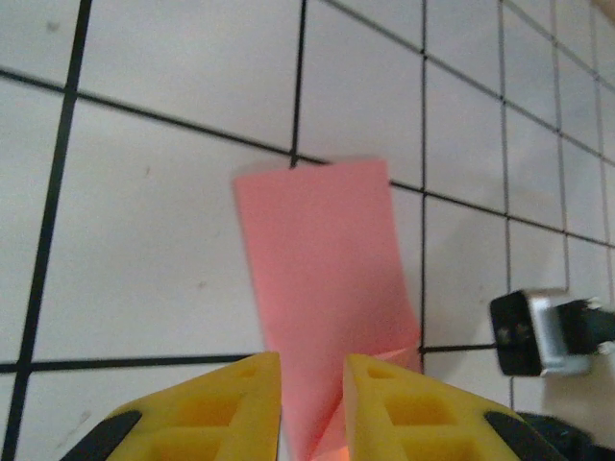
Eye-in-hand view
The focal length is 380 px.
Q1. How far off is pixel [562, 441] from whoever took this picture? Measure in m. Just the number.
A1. 0.140

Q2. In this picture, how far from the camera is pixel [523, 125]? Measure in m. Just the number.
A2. 0.333

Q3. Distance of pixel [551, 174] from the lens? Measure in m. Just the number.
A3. 0.354

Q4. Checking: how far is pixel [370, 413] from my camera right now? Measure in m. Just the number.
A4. 0.063

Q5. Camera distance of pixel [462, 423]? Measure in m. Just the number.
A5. 0.061

